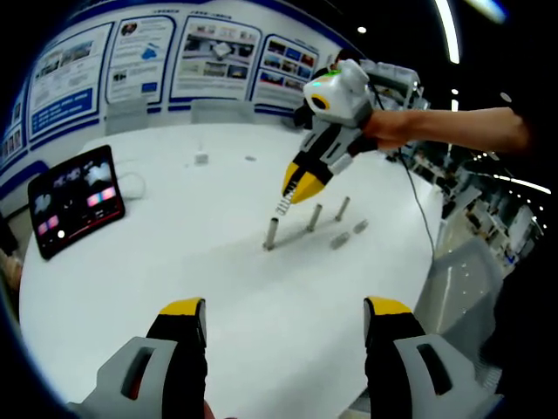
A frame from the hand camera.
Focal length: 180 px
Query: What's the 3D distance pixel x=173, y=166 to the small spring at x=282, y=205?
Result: 36.6 cm
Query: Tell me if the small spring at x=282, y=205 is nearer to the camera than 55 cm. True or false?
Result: True
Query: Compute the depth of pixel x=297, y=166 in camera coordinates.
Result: 24.6 cm
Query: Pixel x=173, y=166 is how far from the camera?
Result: 43.2 cm
